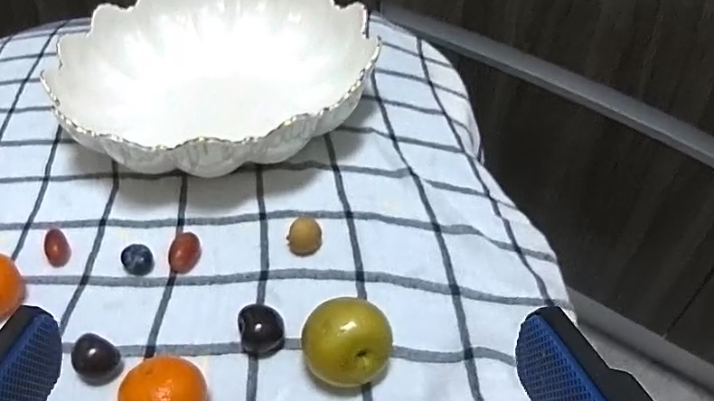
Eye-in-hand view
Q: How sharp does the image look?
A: Slightly soft and grainy
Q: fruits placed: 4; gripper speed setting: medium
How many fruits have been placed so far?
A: 4 fruits have been placed so far.
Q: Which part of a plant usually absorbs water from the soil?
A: The roots usually absorb water from the soil.
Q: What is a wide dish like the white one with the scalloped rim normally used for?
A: It is normally used for holding or serving food such as fruit.
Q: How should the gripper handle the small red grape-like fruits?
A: Grip them gently with light pressure so they don't get squashed.
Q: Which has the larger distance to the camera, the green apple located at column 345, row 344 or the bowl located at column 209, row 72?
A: the bowl
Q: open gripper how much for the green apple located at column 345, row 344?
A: 1.9 in
